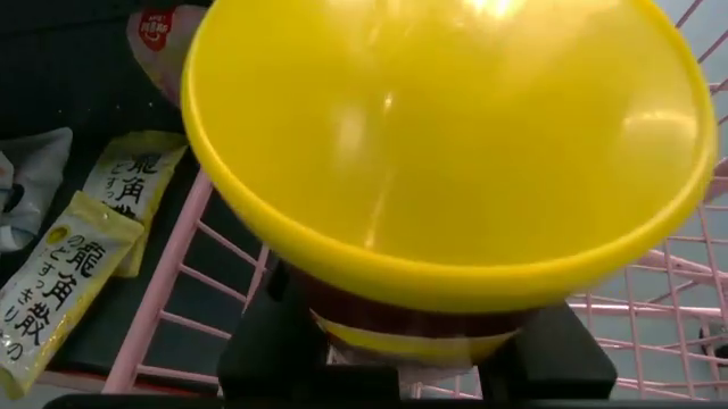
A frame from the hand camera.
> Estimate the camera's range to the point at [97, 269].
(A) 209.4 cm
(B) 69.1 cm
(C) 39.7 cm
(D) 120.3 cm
C
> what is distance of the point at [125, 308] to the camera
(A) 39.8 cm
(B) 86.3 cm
A
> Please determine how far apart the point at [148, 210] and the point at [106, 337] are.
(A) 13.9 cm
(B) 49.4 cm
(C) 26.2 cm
A
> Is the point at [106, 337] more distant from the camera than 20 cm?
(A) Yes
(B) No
A
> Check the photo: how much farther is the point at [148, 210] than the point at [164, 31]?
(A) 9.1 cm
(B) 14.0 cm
B
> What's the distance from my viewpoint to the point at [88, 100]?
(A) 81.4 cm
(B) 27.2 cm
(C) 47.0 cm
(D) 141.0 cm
C
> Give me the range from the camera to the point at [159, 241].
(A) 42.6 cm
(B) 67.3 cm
A
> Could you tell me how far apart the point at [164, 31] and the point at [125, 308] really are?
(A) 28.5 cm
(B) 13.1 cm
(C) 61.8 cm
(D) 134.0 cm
A
